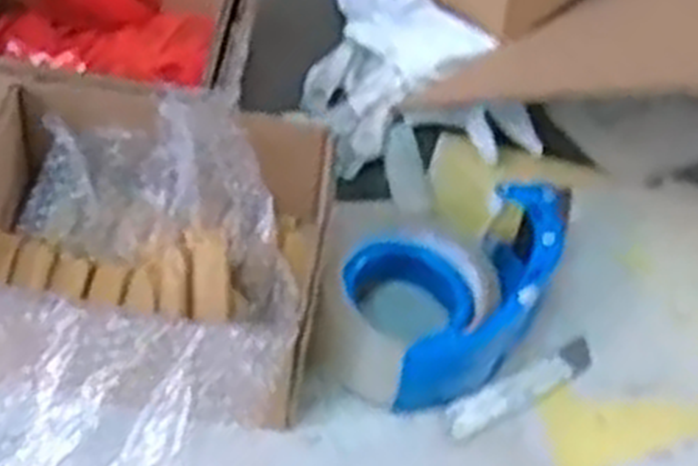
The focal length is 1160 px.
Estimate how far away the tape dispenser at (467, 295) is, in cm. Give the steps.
Edges: (320, 289), (548, 289)
Real span across the view ≈ 12.7 cm
Apparent span = 548 - 320 = 228 px
Depth = focal length · real span / apparent span = 1160 · 12.7 / 228 = 64.6 cm
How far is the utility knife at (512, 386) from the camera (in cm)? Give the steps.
Edges: (447, 428), (590, 353)
Real span across the view ≈ 8.8 cm
Apparent span = √((590 - 447)² + (428 - 353)²) = 161 px
Depth = focal length · real span / apparent span = 1160 · 8.8 / 161 = 63.4 cm
